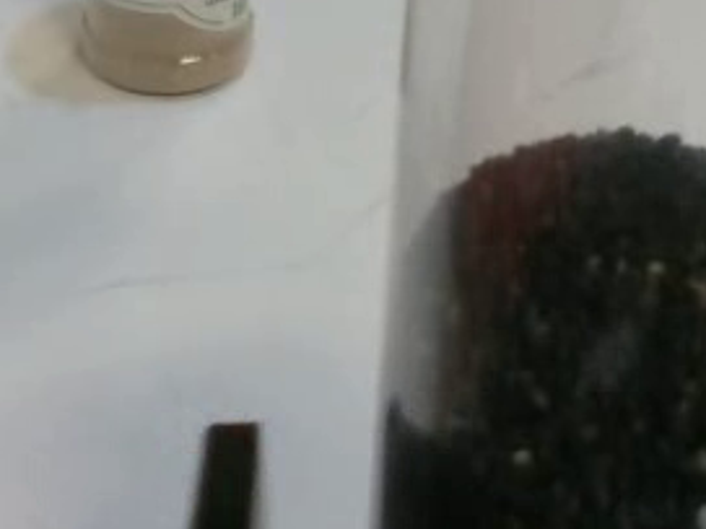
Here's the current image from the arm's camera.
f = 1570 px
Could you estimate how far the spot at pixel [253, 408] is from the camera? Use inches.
about 11.1in
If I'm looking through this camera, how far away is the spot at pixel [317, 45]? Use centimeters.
about 35.9cm
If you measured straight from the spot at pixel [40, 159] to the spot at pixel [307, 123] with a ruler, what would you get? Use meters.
about 0.058m
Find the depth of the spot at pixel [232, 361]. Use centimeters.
about 28.9cm
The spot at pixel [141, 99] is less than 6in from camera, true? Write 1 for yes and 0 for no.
0
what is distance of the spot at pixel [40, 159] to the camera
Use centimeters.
about 32.8cm
